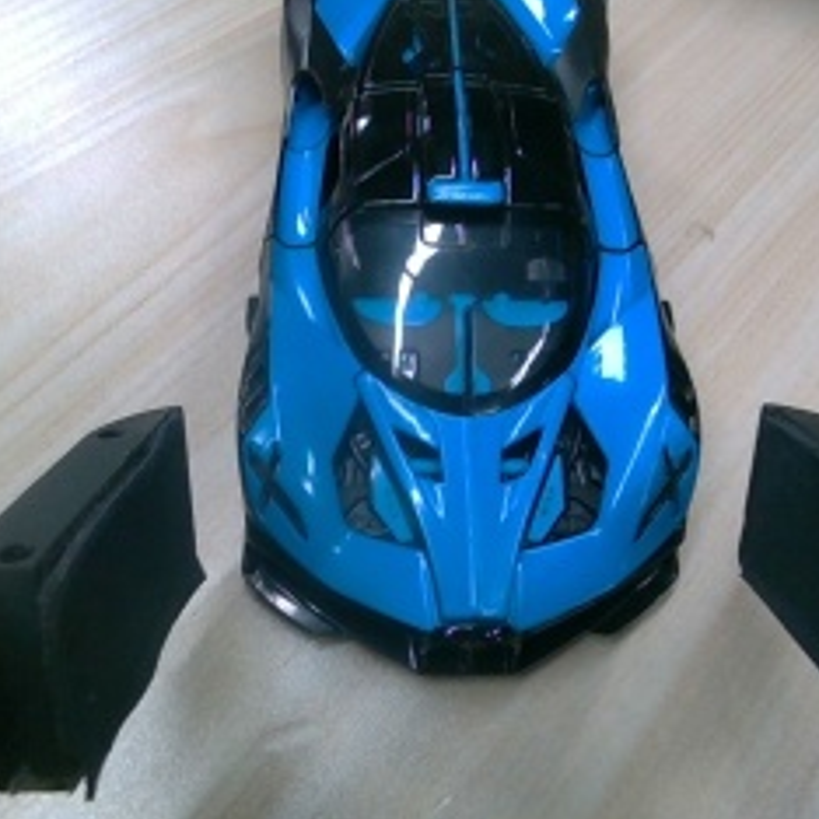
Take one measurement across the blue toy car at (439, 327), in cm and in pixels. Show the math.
Real size: about 6.7 cm
Opposite edges: (250, 327), (670, 327)
Size in pixels = 670 - 250 = 420 px
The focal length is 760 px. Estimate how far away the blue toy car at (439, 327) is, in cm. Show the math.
Distance from the camera = focal length * real size / size in pixels = 760 * 6.7 / 420 = 12.1 cm
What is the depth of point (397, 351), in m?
0.116
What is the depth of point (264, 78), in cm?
18.2
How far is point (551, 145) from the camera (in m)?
0.132
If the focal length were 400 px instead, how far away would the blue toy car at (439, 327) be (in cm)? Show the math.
Distance from the camera = focal length * real size / size in pixels = 400 * 6.7 / 420 = 6.4 cm
